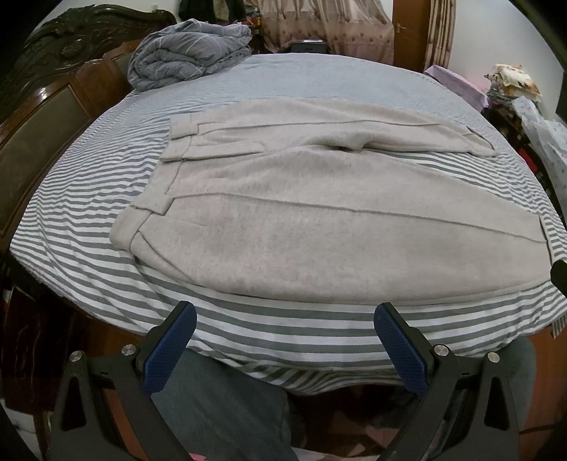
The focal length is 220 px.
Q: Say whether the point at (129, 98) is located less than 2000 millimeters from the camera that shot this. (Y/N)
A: Y
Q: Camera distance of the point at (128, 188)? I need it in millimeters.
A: 290 millimeters
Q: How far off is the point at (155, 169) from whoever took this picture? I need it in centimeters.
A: 29.8 centimeters
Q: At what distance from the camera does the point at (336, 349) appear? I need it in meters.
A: 0.173 meters
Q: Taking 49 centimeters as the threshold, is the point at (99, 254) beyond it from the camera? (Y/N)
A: N
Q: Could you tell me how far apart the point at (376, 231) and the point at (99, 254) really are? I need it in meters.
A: 0.360 meters
